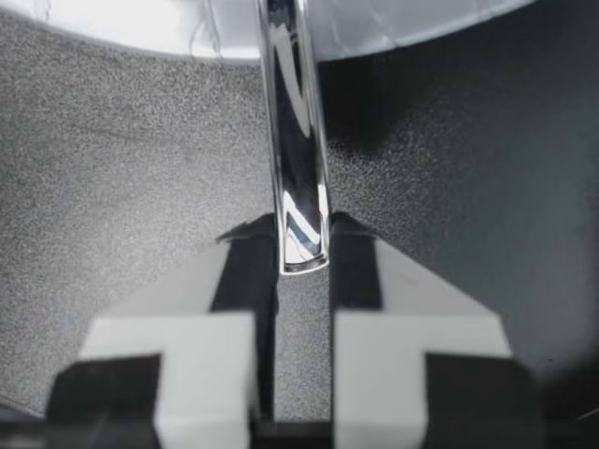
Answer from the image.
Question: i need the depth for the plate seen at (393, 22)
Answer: About 12.3 cm.

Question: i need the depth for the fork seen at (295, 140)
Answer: About 11.8 cm.

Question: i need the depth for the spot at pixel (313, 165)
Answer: About 12.0 cm.

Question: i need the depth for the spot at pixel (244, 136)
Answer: About 15.5 cm.

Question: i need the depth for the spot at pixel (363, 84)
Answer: About 14.1 cm.

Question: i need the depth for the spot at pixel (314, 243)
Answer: About 12.4 cm.

